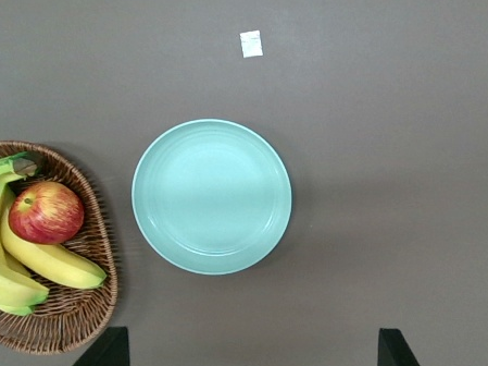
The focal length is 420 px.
After spinning the image half a turn, is the red-yellow apple on the left-hand side?
no

Is a left pan the correct fix for the red-yellow apple being off-centre?
yes

